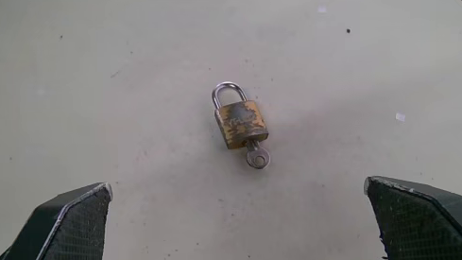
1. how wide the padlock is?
26 mm.
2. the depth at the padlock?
202 mm.
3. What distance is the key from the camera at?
200 mm.
